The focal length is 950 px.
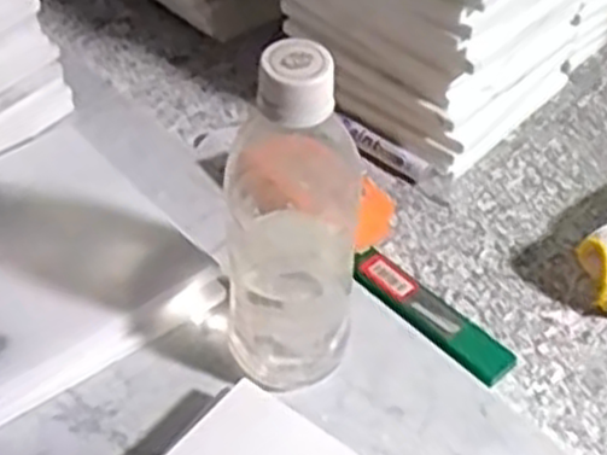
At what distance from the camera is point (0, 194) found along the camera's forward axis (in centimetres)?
56.9

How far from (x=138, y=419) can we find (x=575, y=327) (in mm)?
263

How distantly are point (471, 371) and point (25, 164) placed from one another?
0.29 m

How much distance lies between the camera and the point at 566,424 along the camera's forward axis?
52.6 centimetres

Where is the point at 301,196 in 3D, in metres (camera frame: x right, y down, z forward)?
(-0.001, -0.016, 0.486)

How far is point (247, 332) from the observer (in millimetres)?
521

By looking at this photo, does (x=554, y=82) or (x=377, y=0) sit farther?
(x=554, y=82)

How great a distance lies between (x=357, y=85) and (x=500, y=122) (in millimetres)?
103

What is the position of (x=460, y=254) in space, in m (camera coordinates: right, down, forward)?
(0.101, 0.017, 0.608)

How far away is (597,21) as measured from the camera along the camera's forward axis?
28.86 inches

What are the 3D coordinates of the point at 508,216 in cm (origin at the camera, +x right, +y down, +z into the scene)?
(13.8, -0.7, 63.5)

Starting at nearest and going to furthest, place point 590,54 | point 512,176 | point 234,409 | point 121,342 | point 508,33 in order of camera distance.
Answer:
point 234,409
point 121,342
point 508,33
point 512,176
point 590,54

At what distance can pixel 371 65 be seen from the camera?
0.64 m

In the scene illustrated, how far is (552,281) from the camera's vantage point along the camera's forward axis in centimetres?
59.7

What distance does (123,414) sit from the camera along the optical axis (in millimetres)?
510

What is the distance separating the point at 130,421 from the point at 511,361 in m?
0.22

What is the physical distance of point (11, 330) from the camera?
20.02 inches

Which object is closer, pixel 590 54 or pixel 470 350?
pixel 470 350

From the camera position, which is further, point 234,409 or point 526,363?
point 526,363

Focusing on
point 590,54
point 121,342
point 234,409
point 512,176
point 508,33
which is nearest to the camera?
point 234,409

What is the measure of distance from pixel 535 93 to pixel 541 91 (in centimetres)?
1.1

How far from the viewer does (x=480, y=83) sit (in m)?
0.62

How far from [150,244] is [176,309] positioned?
0.04 m
